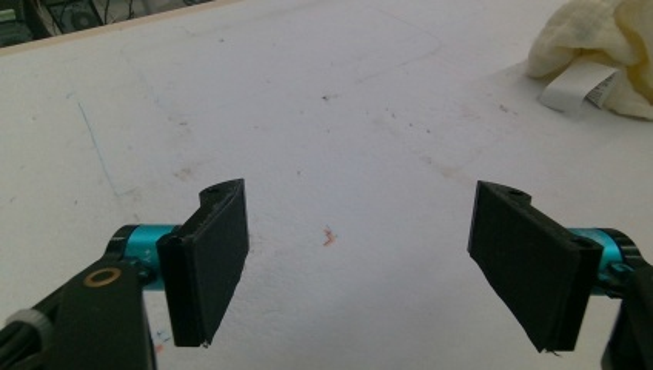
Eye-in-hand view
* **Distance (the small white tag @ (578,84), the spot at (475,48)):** 12.0 cm
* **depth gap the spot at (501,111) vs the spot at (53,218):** 8.2 cm
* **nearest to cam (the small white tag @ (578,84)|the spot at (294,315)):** the spot at (294,315)
